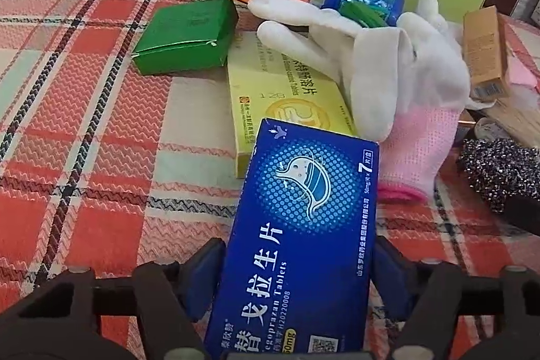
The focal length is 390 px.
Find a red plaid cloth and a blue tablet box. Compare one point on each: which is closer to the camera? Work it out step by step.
Red plaid cloth: pixel (81, 160), depth ≈ 18.2 cm
Blue tablet box: pixel (295, 274), depth ≈ 13.2 cm
Comparison: 13.2 < 18.2
Closer: blue tablet box
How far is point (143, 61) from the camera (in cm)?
23.0
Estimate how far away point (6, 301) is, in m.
0.119
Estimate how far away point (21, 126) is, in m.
0.184
